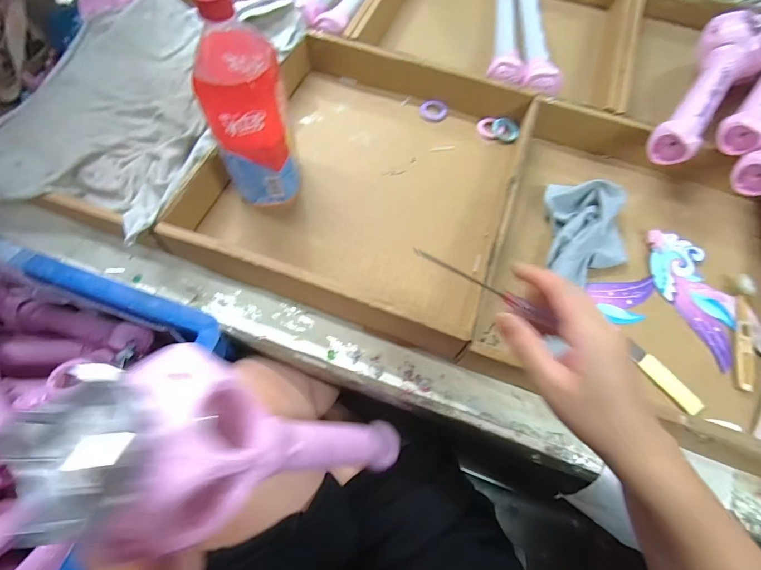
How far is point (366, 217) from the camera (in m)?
0.44
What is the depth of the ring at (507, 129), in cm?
54.4
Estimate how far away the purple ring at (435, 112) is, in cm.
56.2
